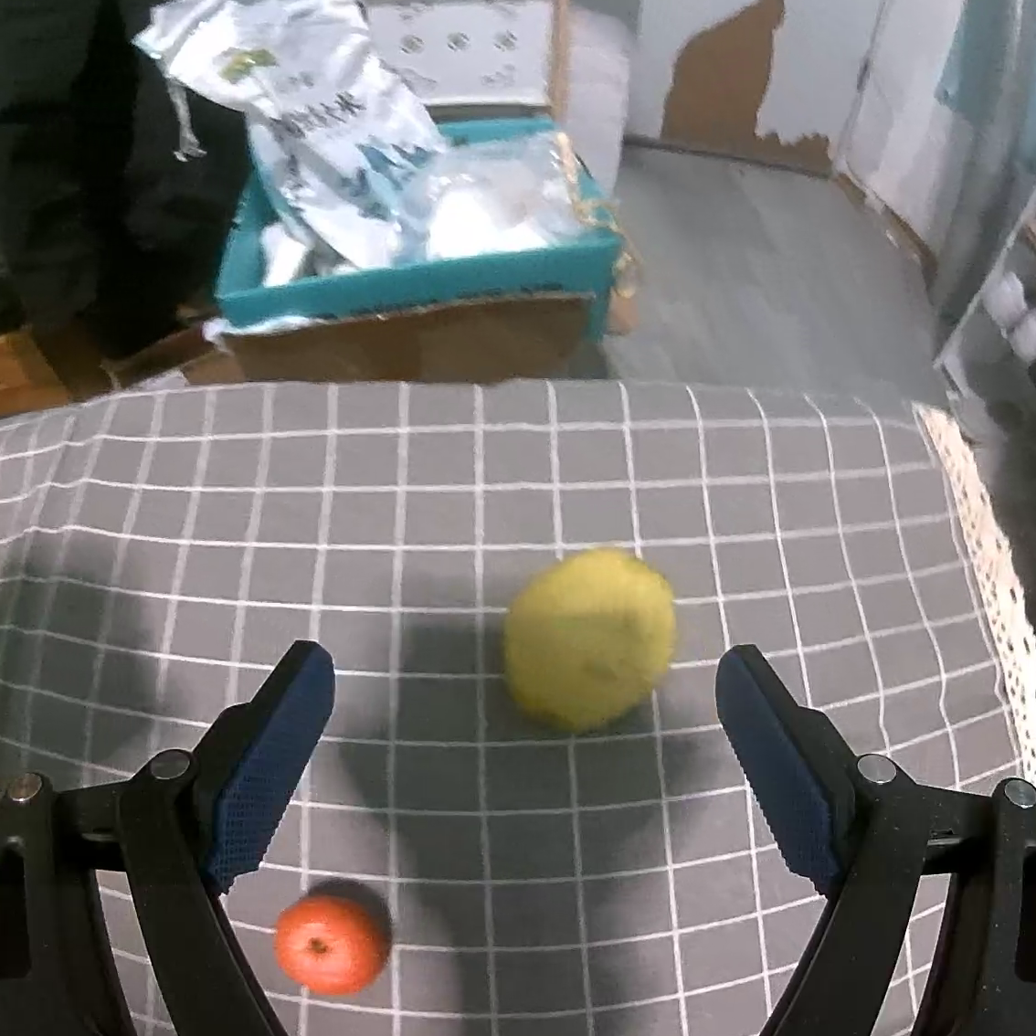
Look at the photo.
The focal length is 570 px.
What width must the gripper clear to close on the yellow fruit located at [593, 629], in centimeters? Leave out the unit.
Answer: 8
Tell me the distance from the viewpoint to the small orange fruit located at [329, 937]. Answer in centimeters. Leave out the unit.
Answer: 15
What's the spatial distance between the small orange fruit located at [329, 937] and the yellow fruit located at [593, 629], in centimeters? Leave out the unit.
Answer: 16
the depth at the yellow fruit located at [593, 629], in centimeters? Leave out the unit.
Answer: 21
